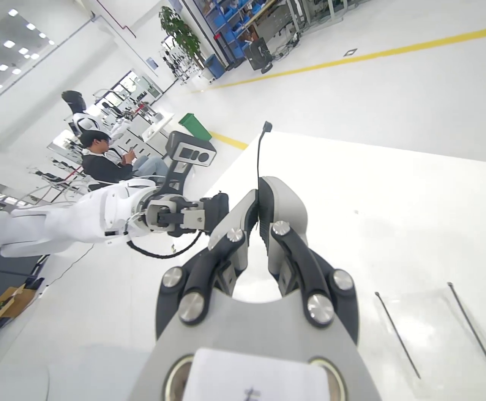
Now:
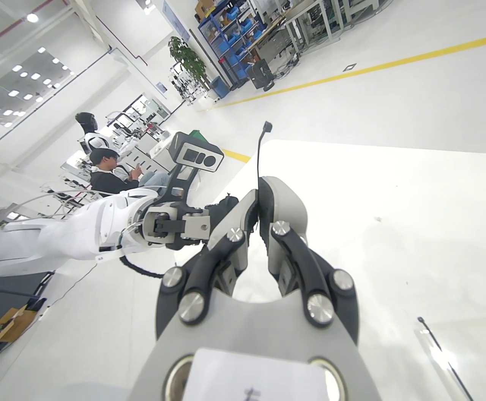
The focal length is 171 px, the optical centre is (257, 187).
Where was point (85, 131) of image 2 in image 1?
[73, 111]
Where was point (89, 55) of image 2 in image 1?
[70, 22]
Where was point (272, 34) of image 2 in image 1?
[271, 10]
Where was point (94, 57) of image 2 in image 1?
[75, 25]
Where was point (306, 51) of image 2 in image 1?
[307, 31]
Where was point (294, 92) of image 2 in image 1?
[292, 76]
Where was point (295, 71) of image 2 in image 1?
[295, 53]
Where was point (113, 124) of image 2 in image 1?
[101, 103]
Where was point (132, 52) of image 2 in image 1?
[118, 22]
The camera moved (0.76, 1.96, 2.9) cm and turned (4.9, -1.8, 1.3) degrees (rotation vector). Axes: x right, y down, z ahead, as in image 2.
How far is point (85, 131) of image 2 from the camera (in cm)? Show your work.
Same point in image 1: (73, 111)
Lens distortion: small
Without the rotation = (73, 111) rotated by (-4.9, 1.8, -1.3) degrees = (88, 134)
Parallax in x = 88 - 85 = 3 px, too small to triangulate
Depth ~ 206.0 cm
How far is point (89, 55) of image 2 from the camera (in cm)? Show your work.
Same point in image 1: (70, 22)
Lens distortion: too large to triangulate
Depth ~ 461.2 cm
